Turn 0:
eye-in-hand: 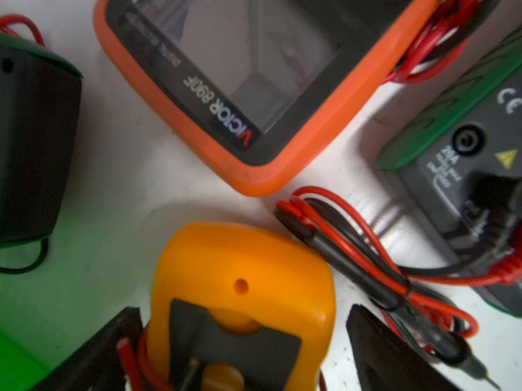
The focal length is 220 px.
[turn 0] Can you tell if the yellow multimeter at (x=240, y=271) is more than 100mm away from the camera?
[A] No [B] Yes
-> [A] No
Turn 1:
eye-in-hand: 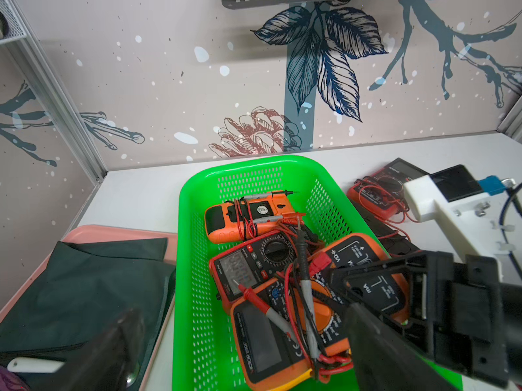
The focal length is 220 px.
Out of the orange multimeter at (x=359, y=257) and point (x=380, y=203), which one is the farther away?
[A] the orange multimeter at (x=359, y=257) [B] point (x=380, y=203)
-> [B] point (x=380, y=203)
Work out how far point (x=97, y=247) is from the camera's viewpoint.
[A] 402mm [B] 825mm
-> [A] 402mm
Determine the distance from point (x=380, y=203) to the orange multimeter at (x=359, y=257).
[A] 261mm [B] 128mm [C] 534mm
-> [A] 261mm
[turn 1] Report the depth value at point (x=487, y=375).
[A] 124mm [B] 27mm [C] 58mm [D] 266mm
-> [A] 124mm
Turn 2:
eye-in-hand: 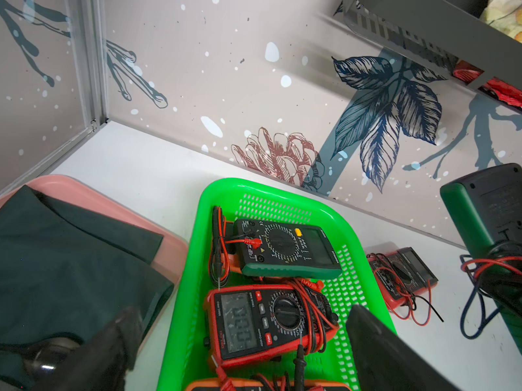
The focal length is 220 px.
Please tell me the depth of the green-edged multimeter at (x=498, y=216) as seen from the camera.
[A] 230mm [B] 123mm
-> [A] 230mm
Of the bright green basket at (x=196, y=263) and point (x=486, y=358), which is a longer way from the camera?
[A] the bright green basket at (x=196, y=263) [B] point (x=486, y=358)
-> [B] point (x=486, y=358)
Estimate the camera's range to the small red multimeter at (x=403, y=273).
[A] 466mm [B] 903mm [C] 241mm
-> [A] 466mm
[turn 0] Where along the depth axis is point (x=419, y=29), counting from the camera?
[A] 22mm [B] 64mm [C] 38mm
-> [B] 64mm
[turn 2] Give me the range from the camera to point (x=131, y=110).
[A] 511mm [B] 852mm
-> [A] 511mm
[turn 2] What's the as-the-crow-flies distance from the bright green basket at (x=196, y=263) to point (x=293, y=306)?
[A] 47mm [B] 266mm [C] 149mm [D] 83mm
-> [C] 149mm
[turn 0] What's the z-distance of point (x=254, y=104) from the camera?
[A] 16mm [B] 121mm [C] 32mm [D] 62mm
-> [D] 62mm
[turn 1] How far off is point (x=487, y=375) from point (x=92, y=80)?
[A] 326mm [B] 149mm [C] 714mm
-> [C] 714mm
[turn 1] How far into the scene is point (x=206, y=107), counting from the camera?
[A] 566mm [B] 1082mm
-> [A] 566mm
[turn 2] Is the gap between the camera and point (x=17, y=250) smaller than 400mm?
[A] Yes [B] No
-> [A] Yes
